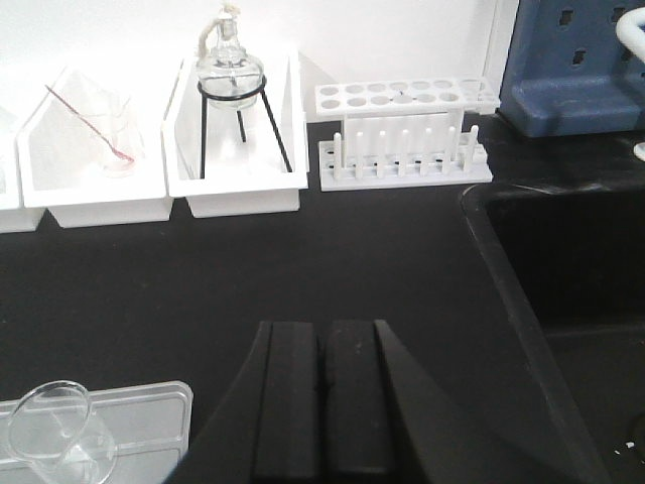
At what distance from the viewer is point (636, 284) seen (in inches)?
29.12

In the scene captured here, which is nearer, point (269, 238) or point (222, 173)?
point (269, 238)

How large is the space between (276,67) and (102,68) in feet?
0.782

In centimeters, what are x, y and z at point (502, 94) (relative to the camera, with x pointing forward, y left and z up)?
(73.4, -26.5, 19.3)

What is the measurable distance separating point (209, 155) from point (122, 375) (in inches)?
13.14

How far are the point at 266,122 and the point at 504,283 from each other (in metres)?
0.410

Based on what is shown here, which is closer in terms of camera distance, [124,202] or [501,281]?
[501,281]

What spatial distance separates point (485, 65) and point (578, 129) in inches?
6.26

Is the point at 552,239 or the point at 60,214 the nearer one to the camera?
the point at 60,214

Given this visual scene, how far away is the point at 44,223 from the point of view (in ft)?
2.006

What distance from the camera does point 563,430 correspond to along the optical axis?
403mm

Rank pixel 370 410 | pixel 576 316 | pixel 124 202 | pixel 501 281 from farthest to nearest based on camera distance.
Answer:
pixel 576 316
pixel 124 202
pixel 501 281
pixel 370 410

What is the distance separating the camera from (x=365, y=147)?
640 mm

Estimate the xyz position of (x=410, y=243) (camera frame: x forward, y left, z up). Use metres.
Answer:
(0.565, -0.101, -0.021)

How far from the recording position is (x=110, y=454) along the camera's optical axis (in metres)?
0.391

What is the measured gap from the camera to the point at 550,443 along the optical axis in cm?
39.6

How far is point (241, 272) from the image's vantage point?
54.1 centimetres

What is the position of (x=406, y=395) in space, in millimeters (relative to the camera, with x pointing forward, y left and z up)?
(85, -14, -29)

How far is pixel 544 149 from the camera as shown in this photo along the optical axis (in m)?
0.683

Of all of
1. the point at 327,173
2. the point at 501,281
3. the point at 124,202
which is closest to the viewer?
the point at 501,281

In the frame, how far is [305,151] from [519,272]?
1.179 feet

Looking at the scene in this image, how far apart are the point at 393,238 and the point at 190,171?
0.256 metres

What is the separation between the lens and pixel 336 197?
0.629 metres
